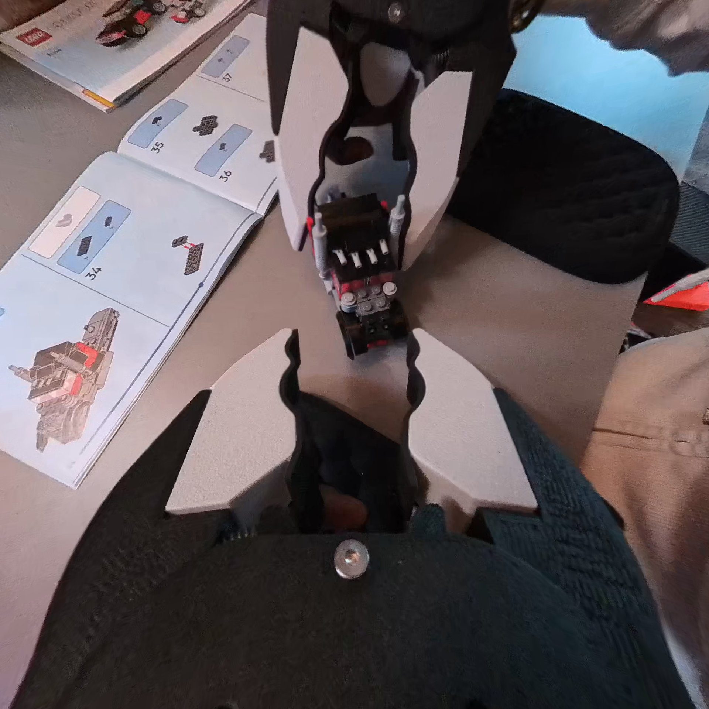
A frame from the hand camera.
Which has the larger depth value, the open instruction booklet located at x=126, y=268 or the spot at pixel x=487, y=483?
The open instruction booklet located at x=126, y=268.
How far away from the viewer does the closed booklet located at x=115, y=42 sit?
0.256 meters.
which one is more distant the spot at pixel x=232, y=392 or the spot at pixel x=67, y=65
The spot at pixel x=67, y=65.
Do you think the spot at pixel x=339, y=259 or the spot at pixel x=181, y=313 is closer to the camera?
The spot at pixel x=339, y=259.
